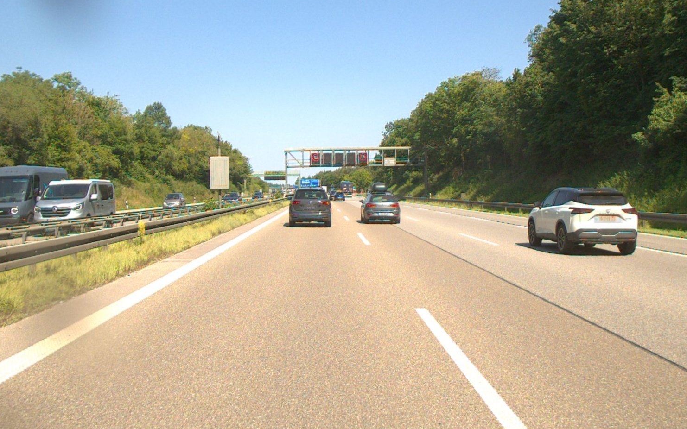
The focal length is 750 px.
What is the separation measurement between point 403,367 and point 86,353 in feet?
9.70

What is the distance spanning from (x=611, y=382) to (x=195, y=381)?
11.1 feet

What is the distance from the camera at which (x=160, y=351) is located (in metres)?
7.24

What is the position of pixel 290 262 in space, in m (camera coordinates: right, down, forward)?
(-1.12, 0.99, 16.03)

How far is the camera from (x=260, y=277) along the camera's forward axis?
43.9 feet

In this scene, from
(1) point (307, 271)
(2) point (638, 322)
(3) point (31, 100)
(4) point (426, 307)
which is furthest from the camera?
(3) point (31, 100)

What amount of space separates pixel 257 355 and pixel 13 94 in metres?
71.8

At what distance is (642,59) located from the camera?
163ft

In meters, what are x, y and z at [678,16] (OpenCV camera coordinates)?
(20.40, -11.48, 45.32)

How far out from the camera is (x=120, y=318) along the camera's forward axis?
891 centimetres

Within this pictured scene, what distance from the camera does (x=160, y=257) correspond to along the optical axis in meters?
16.4

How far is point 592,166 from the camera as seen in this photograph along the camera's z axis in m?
55.9

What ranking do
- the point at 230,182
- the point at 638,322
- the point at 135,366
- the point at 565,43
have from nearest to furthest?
the point at 135,366 → the point at 638,322 → the point at 230,182 → the point at 565,43

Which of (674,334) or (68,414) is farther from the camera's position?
(674,334)

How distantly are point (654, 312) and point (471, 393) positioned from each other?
4885 millimetres

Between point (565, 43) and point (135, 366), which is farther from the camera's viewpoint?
point (565, 43)

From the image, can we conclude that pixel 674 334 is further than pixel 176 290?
No

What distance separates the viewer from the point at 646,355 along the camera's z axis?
23.5 ft

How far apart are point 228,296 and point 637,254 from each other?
11707 mm

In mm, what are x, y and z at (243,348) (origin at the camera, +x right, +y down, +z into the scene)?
(-980, 1245, 7346)

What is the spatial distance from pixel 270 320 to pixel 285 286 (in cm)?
324

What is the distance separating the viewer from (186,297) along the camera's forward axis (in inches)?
421

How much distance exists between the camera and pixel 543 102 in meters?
65.7
